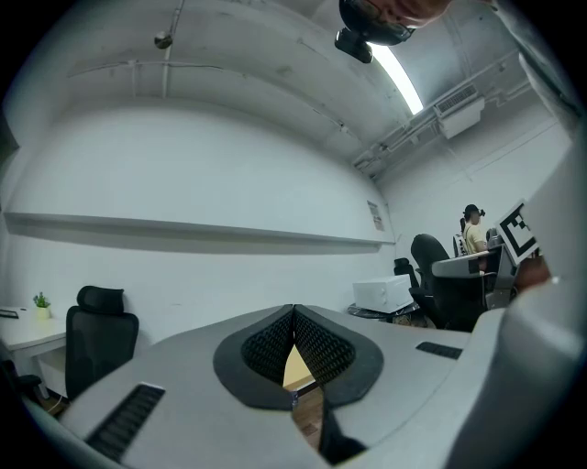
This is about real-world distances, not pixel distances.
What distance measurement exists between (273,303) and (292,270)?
0.324 metres

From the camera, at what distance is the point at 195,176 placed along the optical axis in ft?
2.790

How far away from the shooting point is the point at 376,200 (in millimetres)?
2580

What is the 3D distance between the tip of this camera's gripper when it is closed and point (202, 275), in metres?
0.976

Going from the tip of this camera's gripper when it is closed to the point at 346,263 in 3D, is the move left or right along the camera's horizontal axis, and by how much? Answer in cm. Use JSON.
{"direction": "right", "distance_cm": 62.9}

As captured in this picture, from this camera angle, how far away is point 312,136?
6.384ft

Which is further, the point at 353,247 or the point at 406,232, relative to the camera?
the point at 406,232

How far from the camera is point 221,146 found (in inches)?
41.58

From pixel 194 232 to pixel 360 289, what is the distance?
1.480 m

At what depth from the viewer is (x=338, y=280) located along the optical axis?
145.7cm

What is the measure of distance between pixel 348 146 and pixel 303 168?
133.3 cm

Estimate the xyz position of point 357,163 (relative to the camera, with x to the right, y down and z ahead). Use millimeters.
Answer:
(1294, -1476, 2520)

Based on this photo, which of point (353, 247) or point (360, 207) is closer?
point (353, 247)

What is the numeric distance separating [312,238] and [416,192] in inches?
103.76

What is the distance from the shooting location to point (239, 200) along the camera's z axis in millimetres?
982

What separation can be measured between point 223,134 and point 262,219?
39.75 inches

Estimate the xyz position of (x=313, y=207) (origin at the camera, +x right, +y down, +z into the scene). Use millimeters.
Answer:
(194, -283, 1391)

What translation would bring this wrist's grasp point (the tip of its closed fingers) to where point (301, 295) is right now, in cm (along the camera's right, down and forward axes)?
(5.4, 48.1, 105.2)

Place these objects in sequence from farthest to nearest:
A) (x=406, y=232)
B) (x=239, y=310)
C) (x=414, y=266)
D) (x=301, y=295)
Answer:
(x=406, y=232)
(x=414, y=266)
(x=301, y=295)
(x=239, y=310)

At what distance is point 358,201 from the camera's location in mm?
2048

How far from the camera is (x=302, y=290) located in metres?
1.184

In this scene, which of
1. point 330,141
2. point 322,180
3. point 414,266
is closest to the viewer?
point 322,180

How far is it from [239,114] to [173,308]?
2.122 m

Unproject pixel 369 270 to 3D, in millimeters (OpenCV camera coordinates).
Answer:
(1095, 523, 1849)

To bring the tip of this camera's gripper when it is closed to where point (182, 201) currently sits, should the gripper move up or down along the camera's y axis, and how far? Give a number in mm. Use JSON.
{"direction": "up", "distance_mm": 277}

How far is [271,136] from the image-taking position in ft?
4.871

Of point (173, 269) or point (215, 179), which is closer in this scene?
point (173, 269)
